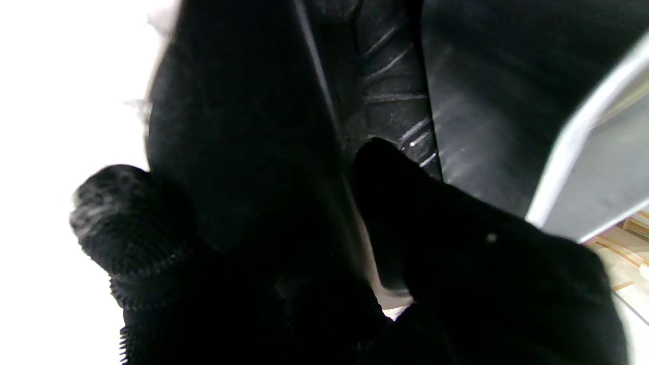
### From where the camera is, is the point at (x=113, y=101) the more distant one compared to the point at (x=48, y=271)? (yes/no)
no

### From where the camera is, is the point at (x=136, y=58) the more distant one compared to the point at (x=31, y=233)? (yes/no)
no

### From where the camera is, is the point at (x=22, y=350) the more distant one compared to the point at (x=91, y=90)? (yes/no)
yes

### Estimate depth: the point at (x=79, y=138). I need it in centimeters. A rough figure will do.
Maybe 9 cm.

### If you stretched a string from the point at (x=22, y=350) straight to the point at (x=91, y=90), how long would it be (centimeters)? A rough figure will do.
I'd say 19 cm.

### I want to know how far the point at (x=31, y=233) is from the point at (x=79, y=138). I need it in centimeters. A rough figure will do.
Straight line: 5 cm.

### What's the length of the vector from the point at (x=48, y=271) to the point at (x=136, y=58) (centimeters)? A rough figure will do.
I get 12 cm.

